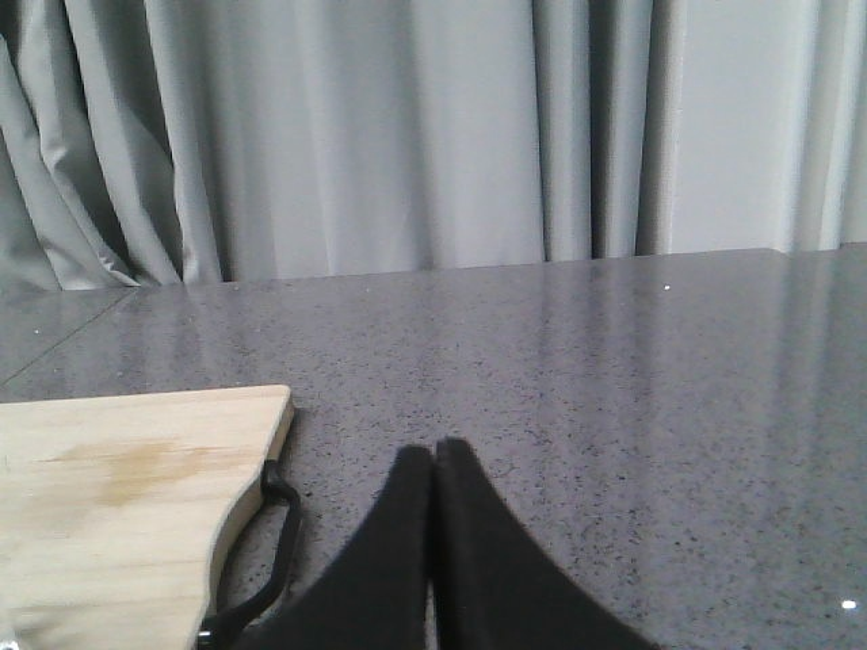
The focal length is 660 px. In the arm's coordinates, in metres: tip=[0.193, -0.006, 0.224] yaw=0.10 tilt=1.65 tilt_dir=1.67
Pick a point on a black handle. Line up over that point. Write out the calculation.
Black handle: at (221, 629)
Spot straight below the gripper: below the picture
Error right in the picture ≈ -0.082 m
Error up in the picture ≈ 0.082 m
Picture right, in the arm's axes = (cos(yaw), sin(yaw)) = (cos(0.10), sin(0.10)) = (0.995, 0.100)
Picture up, in the arm's axes = (-sin(yaw), cos(yaw)) = (-0.100, 0.995)
Move = error right × picture right + error up × picture up = -0.082 × (0.995, 0.100) + 0.082 × (-0.100, 0.995) = (-0.090, 0.073) m
Goal = tip + move = (0.193, -0.006) + (-0.090, 0.073) = (0.103, 0.067) m
Distance to move = √((-0.090)² + 0.073²) = 0.116 m
Lined up before moving (within 0.02 m)? 0.116 ≥ 0.02, so no
